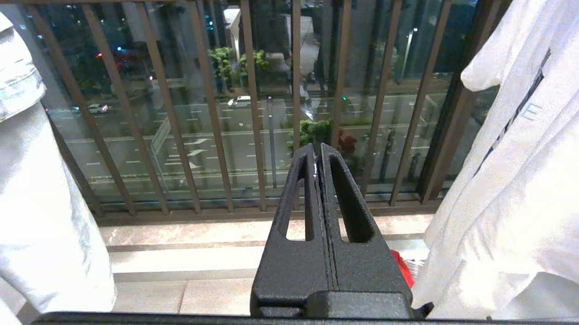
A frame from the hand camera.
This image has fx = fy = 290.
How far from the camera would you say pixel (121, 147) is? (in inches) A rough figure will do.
39 in, roughly.
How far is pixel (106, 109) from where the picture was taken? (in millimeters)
Its depth is about 918 mm.
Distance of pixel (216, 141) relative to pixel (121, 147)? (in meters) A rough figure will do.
approx 0.33 m
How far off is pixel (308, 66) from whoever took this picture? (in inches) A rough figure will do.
It's 34 in away.
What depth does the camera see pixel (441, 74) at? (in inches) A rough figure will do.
Close to 35 in.
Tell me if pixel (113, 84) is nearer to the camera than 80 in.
yes
